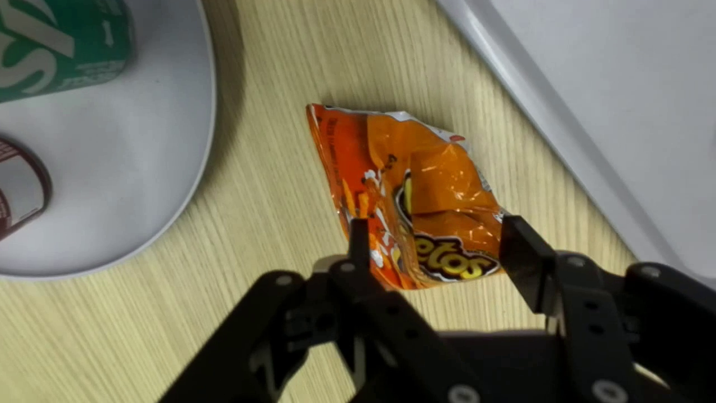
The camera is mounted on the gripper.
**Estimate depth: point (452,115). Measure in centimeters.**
22.7

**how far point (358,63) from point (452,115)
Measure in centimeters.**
5.9

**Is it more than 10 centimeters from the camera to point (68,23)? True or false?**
true

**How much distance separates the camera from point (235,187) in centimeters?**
24.7

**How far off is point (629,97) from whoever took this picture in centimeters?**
21.7

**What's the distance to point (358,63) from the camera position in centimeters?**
21.7

